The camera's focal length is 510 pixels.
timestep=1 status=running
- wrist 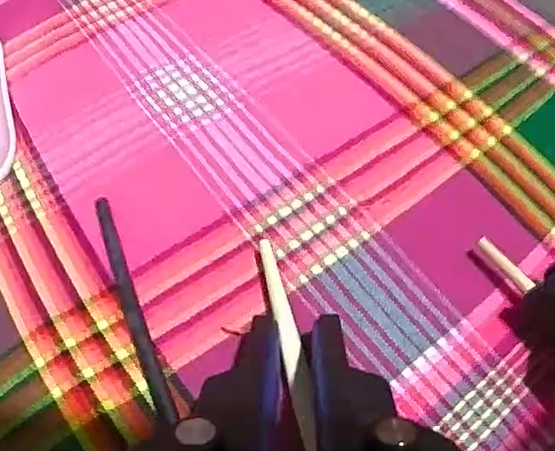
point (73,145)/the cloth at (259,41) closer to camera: point (73,145)
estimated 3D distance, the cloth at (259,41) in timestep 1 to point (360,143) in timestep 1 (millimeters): 61
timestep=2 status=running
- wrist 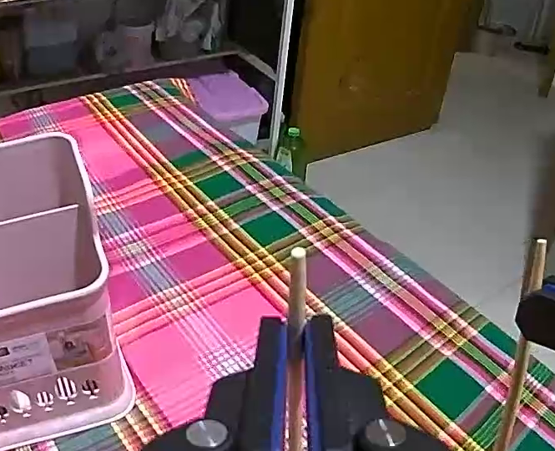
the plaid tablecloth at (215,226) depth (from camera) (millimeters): 428
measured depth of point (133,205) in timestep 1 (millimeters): 150
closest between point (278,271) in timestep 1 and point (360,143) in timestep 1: point (278,271) in timestep 1
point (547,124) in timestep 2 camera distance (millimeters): 2401
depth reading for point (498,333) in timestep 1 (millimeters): 133
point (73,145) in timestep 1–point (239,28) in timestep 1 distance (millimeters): 80
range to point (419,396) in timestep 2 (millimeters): 313
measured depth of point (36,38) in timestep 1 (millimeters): 191
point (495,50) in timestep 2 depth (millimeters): 3293
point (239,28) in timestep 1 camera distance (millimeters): 193
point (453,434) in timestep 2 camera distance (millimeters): 292
